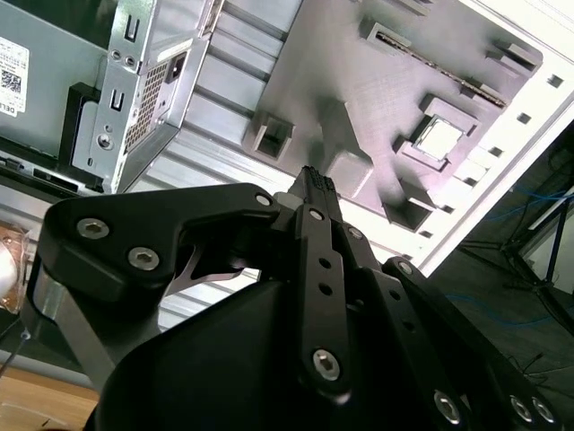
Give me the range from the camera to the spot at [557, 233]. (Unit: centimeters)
116.3 centimeters.

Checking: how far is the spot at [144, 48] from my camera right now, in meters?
The depth is 0.172 meters.

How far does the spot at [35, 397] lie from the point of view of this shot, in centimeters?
The camera is 77.1 centimeters from the spot at [35, 397].

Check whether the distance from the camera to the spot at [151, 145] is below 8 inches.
No.

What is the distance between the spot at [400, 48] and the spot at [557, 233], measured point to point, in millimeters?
1196 millimeters or so.

